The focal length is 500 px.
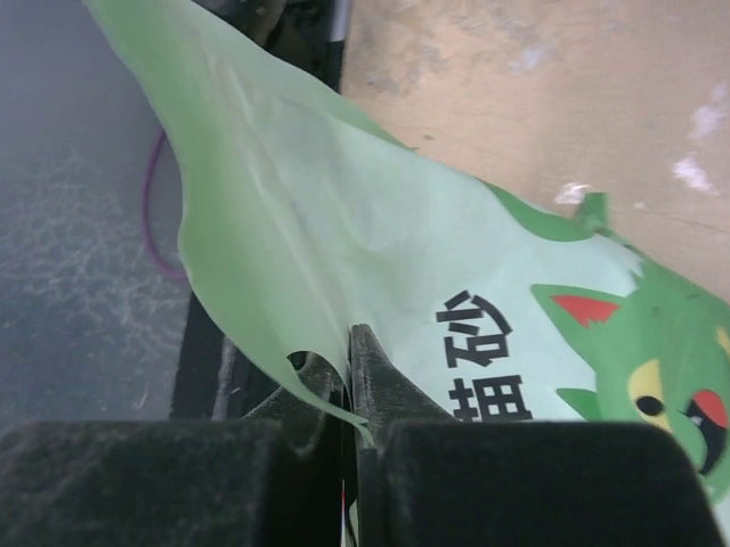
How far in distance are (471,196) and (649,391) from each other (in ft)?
0.317

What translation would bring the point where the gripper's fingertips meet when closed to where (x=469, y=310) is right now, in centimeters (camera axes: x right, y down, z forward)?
(4.4, -0.4, 3.7)

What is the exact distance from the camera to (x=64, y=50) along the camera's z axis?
542 mm

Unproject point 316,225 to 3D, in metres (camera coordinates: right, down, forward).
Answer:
(-0.018, -0.018, 0.185)

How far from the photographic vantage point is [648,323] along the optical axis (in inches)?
7.38

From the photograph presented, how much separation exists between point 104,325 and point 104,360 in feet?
0.105

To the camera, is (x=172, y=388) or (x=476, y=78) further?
(x=172, y=388)

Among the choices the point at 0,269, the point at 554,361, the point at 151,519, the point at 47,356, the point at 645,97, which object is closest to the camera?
the point at 151,519

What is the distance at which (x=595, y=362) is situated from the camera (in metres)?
0.182

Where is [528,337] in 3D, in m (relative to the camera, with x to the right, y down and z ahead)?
(0.061, 0.024, 0.184)

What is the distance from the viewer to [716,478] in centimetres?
17.5

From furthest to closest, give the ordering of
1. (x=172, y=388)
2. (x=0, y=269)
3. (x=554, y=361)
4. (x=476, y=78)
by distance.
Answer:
(x=0, y=269), (x=172, y=388), (x=476, y=78), (x=554, y=361)

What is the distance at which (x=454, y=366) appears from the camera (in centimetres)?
18.2

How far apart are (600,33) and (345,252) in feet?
0.925

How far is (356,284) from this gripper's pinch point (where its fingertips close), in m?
0.039

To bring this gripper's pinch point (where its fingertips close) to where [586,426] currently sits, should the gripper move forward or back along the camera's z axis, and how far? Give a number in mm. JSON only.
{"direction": "back", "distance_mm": 115}

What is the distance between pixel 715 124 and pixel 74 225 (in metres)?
0.535

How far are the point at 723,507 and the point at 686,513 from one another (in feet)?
0.622

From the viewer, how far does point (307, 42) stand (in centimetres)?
41.1

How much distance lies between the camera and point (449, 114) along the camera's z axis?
1.228ft

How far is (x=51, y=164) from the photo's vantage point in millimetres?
512

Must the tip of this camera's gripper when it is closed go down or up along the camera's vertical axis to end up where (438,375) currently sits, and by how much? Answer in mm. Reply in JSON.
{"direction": "down", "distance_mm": 20}

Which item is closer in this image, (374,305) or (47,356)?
(374,305)

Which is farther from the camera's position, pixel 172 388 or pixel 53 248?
pixel 53 248

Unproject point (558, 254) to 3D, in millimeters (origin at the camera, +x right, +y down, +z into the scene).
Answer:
(74, -7, 192)

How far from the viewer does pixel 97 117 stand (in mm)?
500

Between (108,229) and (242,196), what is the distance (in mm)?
364
